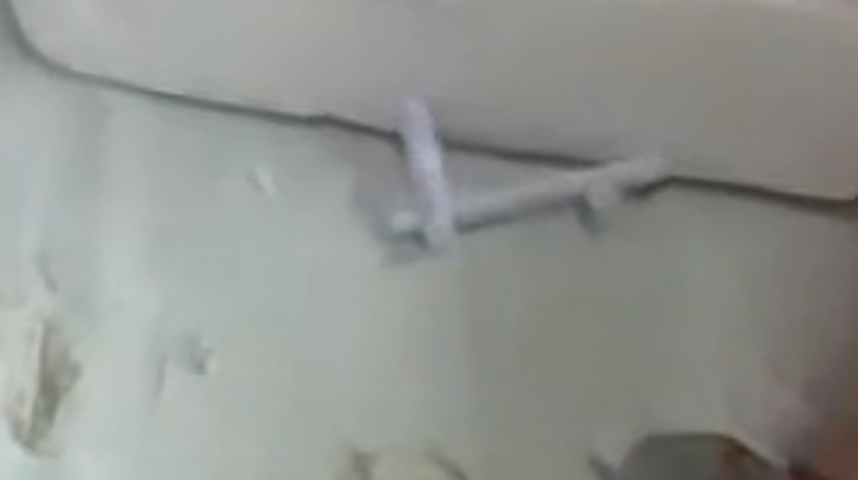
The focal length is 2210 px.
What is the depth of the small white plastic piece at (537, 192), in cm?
32.1
